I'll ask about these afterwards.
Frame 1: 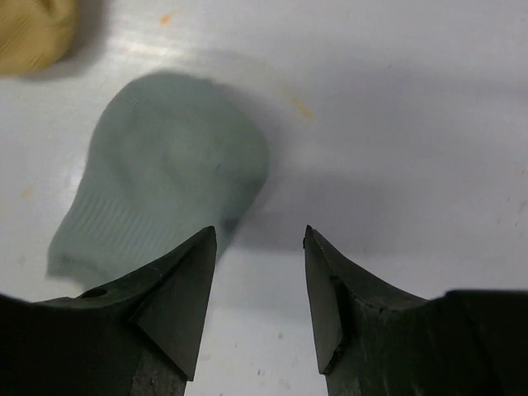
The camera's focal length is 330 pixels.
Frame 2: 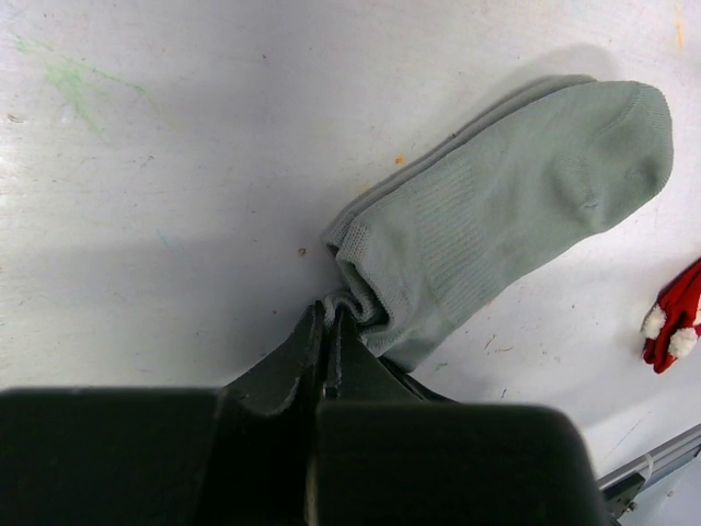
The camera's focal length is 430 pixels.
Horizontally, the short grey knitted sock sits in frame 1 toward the left.
